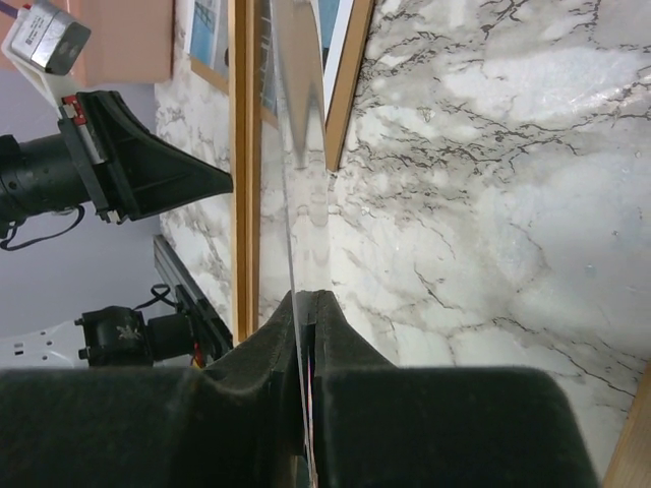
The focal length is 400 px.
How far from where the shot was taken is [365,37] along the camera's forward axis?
21.7 centimetres

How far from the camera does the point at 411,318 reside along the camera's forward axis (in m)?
0.216

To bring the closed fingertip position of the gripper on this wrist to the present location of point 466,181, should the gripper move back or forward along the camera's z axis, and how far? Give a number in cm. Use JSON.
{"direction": "forward", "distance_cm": 2.8}

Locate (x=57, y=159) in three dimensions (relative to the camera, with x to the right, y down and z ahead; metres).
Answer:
(-0.204, -0.066, 0.298)

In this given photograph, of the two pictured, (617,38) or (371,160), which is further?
(371,160)

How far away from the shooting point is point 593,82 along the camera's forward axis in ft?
0.430

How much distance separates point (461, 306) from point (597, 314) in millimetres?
59

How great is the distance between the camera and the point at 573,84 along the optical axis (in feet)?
0.446

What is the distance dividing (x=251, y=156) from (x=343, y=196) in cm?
12.7

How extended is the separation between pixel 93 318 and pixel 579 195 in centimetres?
55.5

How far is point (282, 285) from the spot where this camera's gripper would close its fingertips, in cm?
19.9

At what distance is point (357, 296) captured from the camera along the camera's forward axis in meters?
0.255

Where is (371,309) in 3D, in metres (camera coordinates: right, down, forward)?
(0.027, 0.039, 0.244)

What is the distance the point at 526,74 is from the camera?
149 millimetres

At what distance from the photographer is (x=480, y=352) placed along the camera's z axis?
7.13 inches

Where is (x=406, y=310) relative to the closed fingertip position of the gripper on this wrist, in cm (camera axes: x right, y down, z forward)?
(4.9, 1.6, 7.0)

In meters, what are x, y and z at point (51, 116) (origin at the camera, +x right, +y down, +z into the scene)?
(-0.455, -0.213, 0.648)

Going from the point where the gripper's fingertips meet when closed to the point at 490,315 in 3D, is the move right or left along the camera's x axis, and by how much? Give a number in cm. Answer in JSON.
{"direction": "right", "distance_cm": 7.7}

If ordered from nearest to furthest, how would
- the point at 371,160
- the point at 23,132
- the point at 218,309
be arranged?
1. the point at 371,160
2. the point at 218,309
3. the point at 23,132

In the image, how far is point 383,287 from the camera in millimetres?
233

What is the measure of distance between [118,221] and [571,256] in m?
0.301

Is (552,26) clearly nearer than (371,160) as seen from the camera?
Yes

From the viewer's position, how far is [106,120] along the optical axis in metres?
0.302

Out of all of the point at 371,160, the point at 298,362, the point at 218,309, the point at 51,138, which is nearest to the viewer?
the point at 298,362

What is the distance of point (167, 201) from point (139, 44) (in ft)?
0.969

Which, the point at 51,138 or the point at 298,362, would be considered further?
the point at 51,138

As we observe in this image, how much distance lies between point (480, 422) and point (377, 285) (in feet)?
0.678
